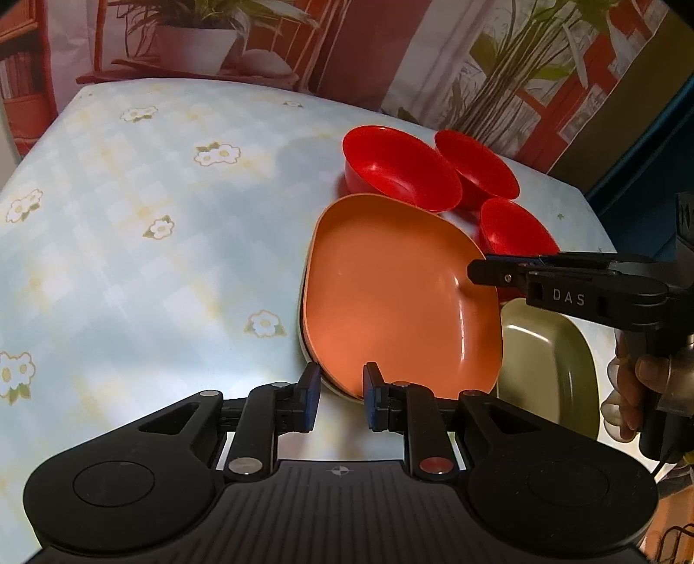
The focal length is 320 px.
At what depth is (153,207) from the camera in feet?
0.65

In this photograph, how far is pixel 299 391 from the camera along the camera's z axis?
4.08 inches

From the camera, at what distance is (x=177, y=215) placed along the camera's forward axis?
20.1 cm

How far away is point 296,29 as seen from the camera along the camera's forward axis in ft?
1.06

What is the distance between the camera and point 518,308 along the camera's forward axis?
0.23 metres

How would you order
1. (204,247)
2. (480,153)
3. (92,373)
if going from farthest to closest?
(480,153)
(204,247)
(92,373)

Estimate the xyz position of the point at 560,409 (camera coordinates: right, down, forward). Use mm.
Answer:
(182, 103, 219)

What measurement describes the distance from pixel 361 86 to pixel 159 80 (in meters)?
0.29

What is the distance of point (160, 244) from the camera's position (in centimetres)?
18.6

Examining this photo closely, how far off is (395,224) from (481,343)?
0.318 feet

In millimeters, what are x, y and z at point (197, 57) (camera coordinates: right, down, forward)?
(-214, -327, 327)

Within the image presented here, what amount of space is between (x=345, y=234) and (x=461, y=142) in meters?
0.21

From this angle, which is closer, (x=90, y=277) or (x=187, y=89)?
(x=90, y=277)

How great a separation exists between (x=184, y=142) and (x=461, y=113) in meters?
0.43

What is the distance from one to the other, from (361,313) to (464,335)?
0.234ft

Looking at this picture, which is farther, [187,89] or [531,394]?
[187,89]

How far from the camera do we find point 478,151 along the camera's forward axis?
322 mm

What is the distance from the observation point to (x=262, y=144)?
269 millimetres

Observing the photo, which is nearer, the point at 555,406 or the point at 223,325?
the point at 223,325

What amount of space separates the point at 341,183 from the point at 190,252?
0.14 m

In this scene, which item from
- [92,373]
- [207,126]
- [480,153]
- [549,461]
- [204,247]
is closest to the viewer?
[549,461]

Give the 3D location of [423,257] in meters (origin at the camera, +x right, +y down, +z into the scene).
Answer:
(0.051, -0.022, 0.217)

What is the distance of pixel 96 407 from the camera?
12.3 cm
